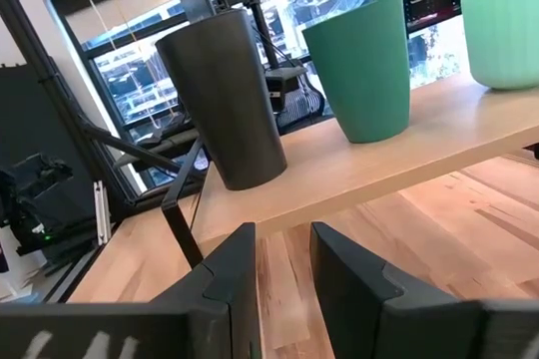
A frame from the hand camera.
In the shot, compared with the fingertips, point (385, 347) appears lower.
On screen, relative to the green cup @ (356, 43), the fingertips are lower.
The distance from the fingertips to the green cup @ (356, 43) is 7 in.
